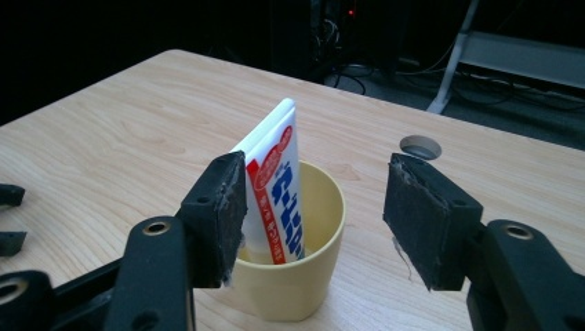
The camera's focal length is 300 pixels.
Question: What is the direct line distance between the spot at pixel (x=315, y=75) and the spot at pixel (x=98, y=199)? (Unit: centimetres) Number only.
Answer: 154.8

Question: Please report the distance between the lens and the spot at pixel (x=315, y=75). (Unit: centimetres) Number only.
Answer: 173.3

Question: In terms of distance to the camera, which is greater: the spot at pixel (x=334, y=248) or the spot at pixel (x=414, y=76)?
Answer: spot at pixel (x=414, y=76)

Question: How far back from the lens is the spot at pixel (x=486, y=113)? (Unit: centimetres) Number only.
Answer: 162.2

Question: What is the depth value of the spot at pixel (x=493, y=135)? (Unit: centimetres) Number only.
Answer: 38.4

